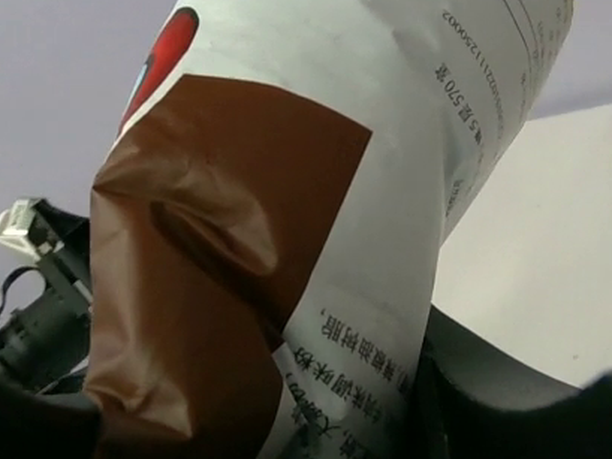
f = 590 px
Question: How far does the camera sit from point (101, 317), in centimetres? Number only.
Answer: 7.8

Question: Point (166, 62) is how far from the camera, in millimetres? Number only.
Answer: 93

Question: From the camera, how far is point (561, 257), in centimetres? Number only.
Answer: 60.3

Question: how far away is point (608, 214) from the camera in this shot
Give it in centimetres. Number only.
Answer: 60.1

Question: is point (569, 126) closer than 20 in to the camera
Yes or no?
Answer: no

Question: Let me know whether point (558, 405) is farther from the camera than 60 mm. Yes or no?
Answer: no

